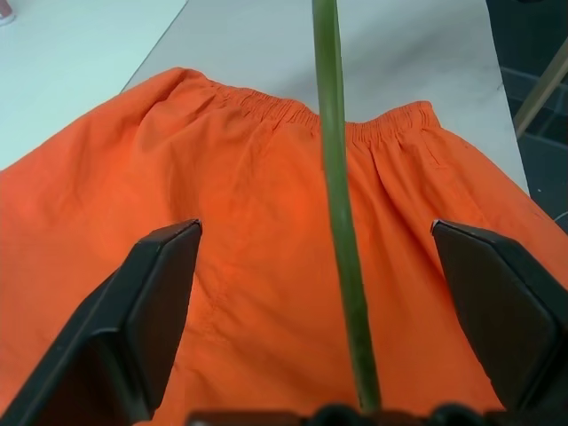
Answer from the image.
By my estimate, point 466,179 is 22.6 cm from the camera.
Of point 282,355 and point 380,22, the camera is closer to point 282,355.
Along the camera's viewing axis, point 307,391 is 17.6 cm out.
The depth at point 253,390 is 17.3 cm.
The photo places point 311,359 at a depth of 18.8 cm.
